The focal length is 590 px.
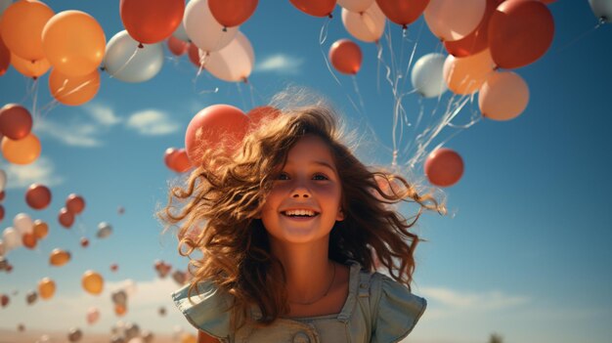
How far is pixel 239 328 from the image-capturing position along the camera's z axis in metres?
2.10

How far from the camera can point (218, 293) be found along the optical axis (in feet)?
7.14

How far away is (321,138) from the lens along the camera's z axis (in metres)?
2.35

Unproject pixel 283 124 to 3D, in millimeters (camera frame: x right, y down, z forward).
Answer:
(-90, -183, 2307)

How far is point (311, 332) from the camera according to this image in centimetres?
204

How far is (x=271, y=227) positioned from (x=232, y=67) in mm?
2884

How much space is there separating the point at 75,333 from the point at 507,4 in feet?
28.9

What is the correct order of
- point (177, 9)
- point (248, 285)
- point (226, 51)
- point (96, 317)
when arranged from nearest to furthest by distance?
1. point (248, 285)
2. point (177, 9)
3. point (226, 51)
4. point (96, 317)

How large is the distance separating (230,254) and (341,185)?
1.73 feet

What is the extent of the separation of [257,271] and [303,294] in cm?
20

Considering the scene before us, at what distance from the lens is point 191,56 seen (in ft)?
18.0

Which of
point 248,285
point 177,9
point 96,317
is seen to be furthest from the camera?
point 96,317

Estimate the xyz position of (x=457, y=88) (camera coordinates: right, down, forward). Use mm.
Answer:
(1243, -684, 4859)

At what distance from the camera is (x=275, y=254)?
7.57ft

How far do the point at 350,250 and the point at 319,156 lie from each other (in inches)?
18.0

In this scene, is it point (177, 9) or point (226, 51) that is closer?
point (177, 9)

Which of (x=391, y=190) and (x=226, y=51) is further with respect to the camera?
(x=226, y=51)

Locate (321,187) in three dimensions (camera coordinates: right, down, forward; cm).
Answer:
(5, 6, 214)

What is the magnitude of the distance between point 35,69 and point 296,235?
377cm

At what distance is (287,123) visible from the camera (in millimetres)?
2314

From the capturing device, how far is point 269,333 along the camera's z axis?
6.80 feet

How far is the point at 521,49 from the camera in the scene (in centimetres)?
410

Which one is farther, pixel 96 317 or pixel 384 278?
pixel 96 317
